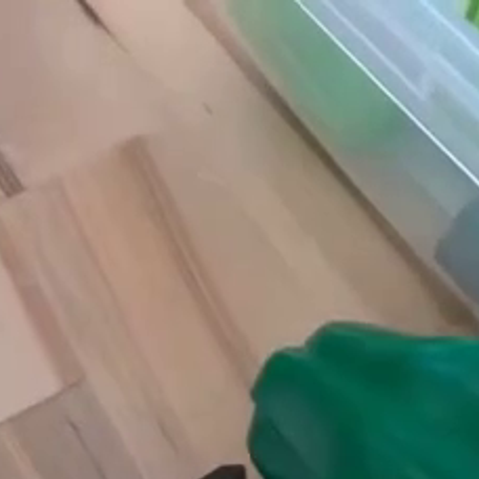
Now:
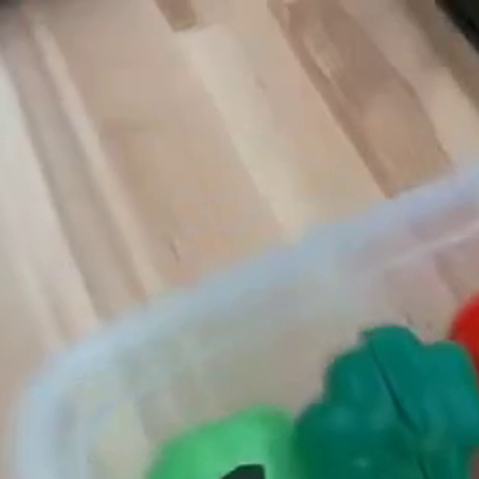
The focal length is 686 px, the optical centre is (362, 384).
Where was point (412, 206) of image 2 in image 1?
out of view
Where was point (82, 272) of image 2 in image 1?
out of view
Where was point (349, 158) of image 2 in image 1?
out of view
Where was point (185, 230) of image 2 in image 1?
out of view
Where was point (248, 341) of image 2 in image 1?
out of view
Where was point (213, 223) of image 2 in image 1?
out of view
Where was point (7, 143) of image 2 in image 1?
out of view
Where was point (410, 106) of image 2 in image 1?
out of view
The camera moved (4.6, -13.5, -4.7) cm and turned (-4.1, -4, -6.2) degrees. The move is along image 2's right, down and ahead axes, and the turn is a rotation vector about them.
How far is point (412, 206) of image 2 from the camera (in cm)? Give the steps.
In image 1: out of view, so can't triangulate
Depth ~ 17.3 cm
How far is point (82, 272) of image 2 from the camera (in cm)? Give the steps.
In image 1: out of view, so can't triangulate
Depth ~ 24.8 cm
